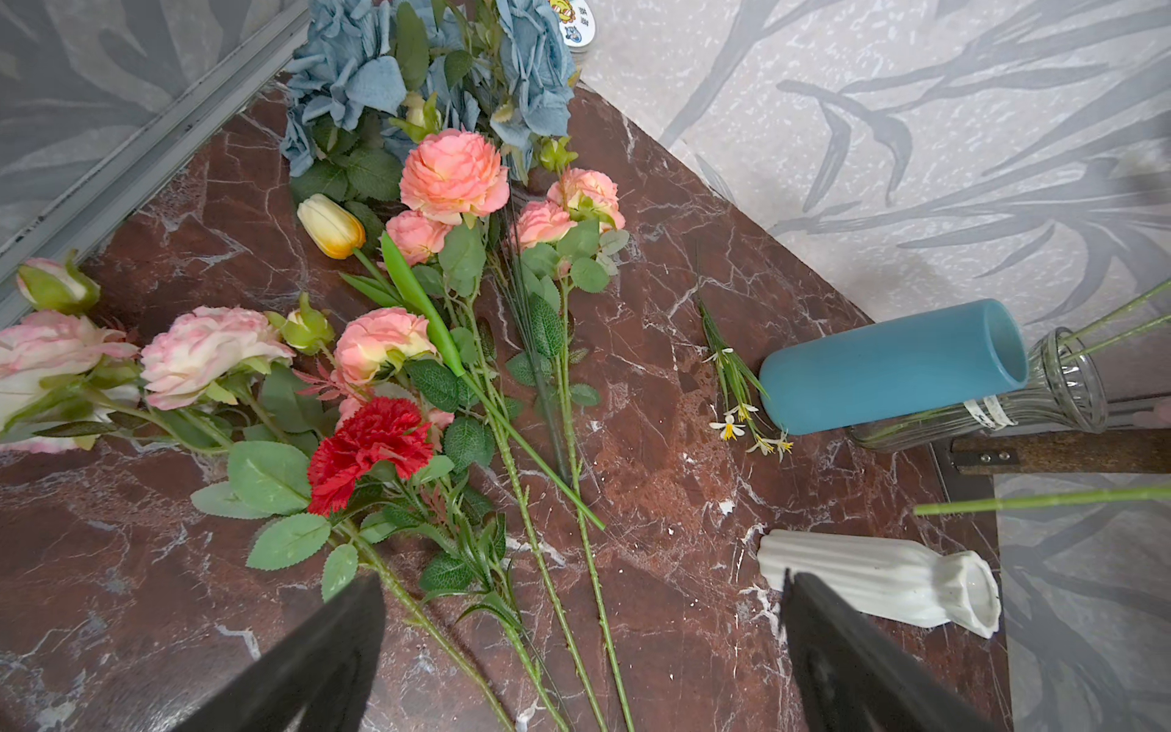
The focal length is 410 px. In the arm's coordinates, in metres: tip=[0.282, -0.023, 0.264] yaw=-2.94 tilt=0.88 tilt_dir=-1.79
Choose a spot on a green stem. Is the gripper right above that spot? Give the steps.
Green stem: pixel (490, 695)
Going straight down, the gripper lands at: (443, 538)
Error right in the picture ~ 0.048 m
Error up in the picture ~ -0.103 m
Picture right, in the arm's axes = (cos(yaw), sin(yaw)) = (cos(-2.94), sin(-2.94)) = (-0.980, -0.200)
Picture up, in the arm's axes = (-sin(yaw), cos(yaw)) = (0.200, -0.980)
Move = error right * picture right + error up * picture up = 0.048 * (-0.980, -0.200) + (-0.103) * (0.200, -0.980) = (-0.068, 0.091) m
New position = tip + move = (0.282, -0.023) + (-0.068, 0.091) = (0.214, 0.068) m
Distance to move = sqrt((-0.068)**2 + 0.091**2) = 0.114 m
Lined up (within 0.02 m)? 0.114 >= 0.02, so no
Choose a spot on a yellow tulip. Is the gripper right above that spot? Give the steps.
Yellow tulip: pixel (331, 224)
Going straight down, the gripper lands at: (443, 538)
Error right in the picture ~ -0.096 m
Error up in the picture ~ 0.199 m
Picture right, in the arm's axes = (cos(yaw), sin(yaw)) = (cos(-2.94), sin(-2.94)) = (-0.980, -0.200)
Picture up, in the arm's axes = (-sin(yaw), cos(yaw)) = (0.200, -0.980)
Move = error right * picture right + error up * picture up = -0.096 * (-0.980, -0.200) + 0.199 * (0.200, -0.980) = (0.134, -0.176) m
New position = tip + move = (0.282, -0.023) + (0.134, -0.176) = (0.416, -0.199) m
Distance to move = sqrt(0.134**2 + (-0.176)**2) = 0.221 m
Lined up (within 0.02 m)? 0.221 >= 0.02, so no
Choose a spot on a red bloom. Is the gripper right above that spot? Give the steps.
Red bloom: pixel (384, 433)
Going straight down, the gripper lands at: (443, 538)
Error right in the picture ~ -0.044 m
Error up in the picture ~ 0.055 m
Picture right, in the arm's axes = (cos(yaw), sin(yaw)) = (cos(-2.94), sin(-2.94)) = (-0.980, -0.200)
Picture up, in the arm's axes = (-sin(yaw), cos(yaw)) = (0.200, -0.980)
Move = error right * picture right + error up * picture up = -0.044 * (-0.980, -0.200) + 0.055 * (0.200, -0.980) = (0.054, -0.045) m
New position = tip + move = (0.282, -0.023) + (0.054, -0.045) = (0.336, -0.068) m
Distance to move = sqrt(0.054**2 + (-0.045)**2) = 0.070 m
Lined up (within 0.02 m)? 0.070 >= 0.02, so no
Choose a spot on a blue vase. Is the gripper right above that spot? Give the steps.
Blue vase: pixel (945, 357)
Going straight down, the gripper lands at: (443, 538)
Error right in the picture ~ 0.369 m
Error up in the picture ~ 0.127 m
Picture right, in the arm's axes = (cos(yaw), sin(yaw)) = (cos(-2.94), sin(-2.94)) = (-0.980, -0.200)
Picture up, in the arm's axes = (-sin(yaw), cos(yaw)) = (0.200, -0.980)
Move = error right * picture right + error up * picture up = 0.369 * (-0.980, -0.200) + 0.127 * (0.200, -0.980) = (-0.336, -0.198) m
New position = tip + move = (0.282, -0.023) + (-0.336, -0.198) = (-0.054, -0.221) m
Distance to move = sqrt((-0.336)**2 + (-0.198)**2) = 0.390 m
Lined up (within 0.02 m)? 0.390 >= 0.02, so no
